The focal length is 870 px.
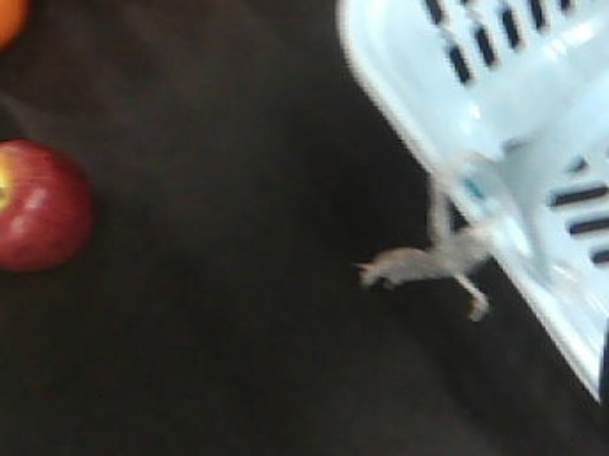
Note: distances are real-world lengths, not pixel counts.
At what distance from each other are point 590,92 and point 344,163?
0.28 meters

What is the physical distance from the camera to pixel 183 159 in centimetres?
53.6

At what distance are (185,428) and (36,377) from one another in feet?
0.34

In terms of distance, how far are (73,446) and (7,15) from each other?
0.919 ft

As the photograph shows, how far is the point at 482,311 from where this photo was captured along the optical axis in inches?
17.86

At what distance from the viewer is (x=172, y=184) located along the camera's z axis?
534 mm

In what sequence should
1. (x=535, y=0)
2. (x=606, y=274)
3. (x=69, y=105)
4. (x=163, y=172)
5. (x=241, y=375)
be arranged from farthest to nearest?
(x=69, y=105) > (x=163, y=172) > (x=241, y=375) > (x=535, y=0) > (x=606, y=274)

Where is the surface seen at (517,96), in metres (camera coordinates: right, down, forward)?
(0.114, -0.070, 0.465)

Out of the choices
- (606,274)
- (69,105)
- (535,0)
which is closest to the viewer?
(606,274)

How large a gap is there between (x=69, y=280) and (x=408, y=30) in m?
0.27

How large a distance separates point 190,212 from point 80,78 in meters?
0.13

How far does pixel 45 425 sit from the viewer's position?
0.52m

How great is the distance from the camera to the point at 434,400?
452 mm

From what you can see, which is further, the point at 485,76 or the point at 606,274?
the point at 485,76

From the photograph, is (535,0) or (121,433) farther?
(121,433)

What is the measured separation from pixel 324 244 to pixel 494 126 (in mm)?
113

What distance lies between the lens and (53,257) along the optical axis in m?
0.52

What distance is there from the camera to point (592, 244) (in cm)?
43.7

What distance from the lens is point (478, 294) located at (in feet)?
1.49

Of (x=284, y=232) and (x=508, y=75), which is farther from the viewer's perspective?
(x=284, y=232)

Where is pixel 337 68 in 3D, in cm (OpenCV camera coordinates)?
(2.0, -9.5, 51.7)

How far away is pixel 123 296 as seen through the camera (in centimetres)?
52.6

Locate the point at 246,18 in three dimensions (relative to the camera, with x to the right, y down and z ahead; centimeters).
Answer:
(-3.7, -13.3, 54.7)
